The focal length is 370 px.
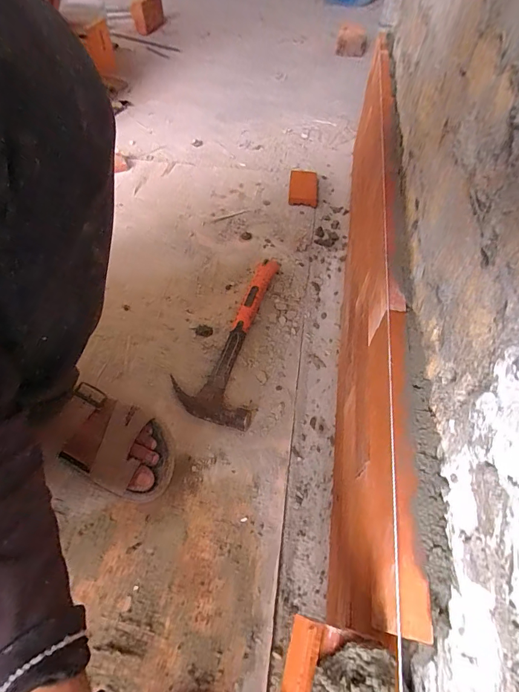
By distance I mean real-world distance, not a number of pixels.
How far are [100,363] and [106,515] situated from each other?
0.23 meters

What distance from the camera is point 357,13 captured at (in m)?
1.72

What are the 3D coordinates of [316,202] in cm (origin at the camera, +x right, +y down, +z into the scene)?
(12.4, -31.3, 80.9)

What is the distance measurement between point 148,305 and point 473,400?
547mm

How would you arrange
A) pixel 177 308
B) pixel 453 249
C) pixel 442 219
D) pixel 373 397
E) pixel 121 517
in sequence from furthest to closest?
pixel 177 308
pixel 121 517
pixel 373 397
pixel 442 219
pixel 453 249

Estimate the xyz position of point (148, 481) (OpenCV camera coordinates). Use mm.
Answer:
(-133, 162, 444)

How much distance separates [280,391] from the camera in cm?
54.5

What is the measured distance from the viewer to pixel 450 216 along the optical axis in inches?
10.84

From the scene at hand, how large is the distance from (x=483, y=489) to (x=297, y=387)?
0.37m

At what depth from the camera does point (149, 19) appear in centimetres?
142.2

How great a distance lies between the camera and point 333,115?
40.73 inches

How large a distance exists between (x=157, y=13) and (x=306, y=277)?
1.47 metres

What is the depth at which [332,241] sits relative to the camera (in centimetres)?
75.4

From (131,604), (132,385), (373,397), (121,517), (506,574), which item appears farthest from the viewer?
(132,385)

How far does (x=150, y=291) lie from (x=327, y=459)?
42.2cm

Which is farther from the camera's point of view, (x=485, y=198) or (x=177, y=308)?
(x=177, y=308)

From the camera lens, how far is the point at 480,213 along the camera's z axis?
8.90 inches

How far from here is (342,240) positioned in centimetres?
76.4

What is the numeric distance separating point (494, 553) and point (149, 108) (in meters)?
1.31

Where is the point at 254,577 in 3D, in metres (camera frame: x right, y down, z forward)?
(-0.005, 0.256, 0.408)

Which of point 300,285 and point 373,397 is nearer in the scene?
point 373,397

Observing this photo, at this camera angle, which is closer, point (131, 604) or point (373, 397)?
point (373, 397)

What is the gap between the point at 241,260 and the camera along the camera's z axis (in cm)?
70.7
